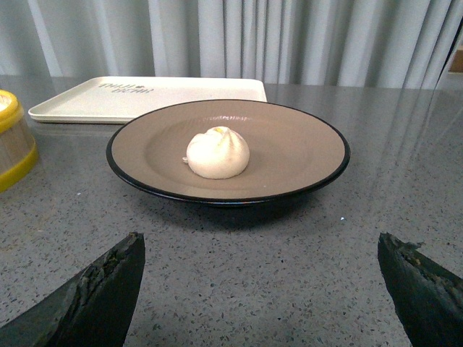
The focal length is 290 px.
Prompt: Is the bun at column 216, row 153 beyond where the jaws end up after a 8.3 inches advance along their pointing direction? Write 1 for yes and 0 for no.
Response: 0

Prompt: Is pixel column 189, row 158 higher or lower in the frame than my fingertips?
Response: higher

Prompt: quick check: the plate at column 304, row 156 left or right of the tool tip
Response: right

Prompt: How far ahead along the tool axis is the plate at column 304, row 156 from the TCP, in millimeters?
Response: 180 millimeters

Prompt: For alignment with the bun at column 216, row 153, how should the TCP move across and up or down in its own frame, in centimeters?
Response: left by 2.1 centimeters and down by 3.7 centimeters

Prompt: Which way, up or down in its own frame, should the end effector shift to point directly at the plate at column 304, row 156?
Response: down

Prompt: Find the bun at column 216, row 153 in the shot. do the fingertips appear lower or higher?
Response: lower

